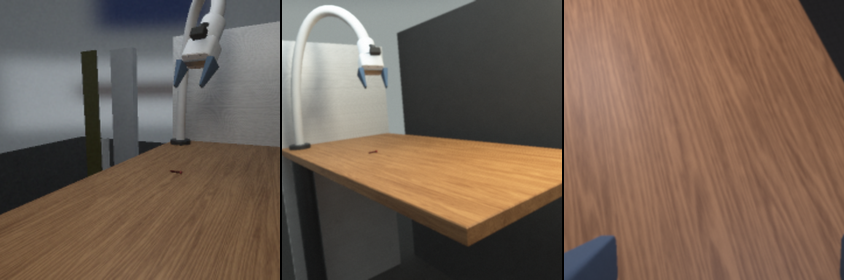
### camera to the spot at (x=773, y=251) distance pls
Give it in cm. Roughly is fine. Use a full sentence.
From where the picture was taken, the spot at (x=773, y=251) is about 34 centimetres away.

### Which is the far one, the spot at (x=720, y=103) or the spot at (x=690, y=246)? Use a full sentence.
In this photo, of the spot at (x=720, y=103) and the spot at (x=690, y=246), the more distant one is the spot at (x=720, y=103).

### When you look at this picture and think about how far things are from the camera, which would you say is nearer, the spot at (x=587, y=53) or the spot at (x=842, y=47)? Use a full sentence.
Out of the spot at (x=587, y=53) and the spot at (x=842, y=47), closest to the camera is the spot at (x=587, y=53).

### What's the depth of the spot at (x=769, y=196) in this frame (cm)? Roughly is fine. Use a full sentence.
From the viewpoint of this photo, the spot at (x=769, y=196) is 37 centimetres away.

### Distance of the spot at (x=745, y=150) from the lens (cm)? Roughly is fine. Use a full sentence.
The spot at (x=745, y=150) lies at roughly 39 centimetres from the camera.

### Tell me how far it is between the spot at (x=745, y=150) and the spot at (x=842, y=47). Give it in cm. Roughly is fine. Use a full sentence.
As the crow flies, the spot at (x=745, y=150) to the spot at (x=842, y=47) is 137 centimetres.

